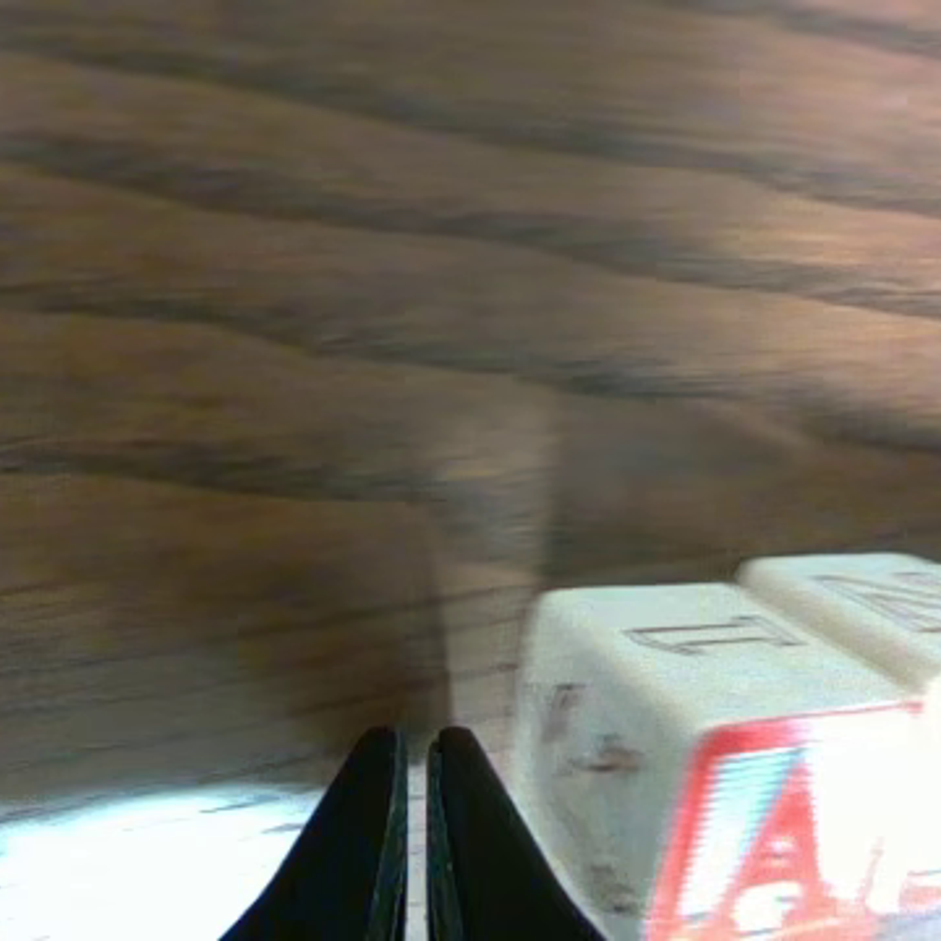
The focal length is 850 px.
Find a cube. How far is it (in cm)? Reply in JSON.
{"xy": [709, 769], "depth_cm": 7.6}
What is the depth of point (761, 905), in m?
0.083
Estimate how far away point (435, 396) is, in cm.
9.0
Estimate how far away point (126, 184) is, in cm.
7.4
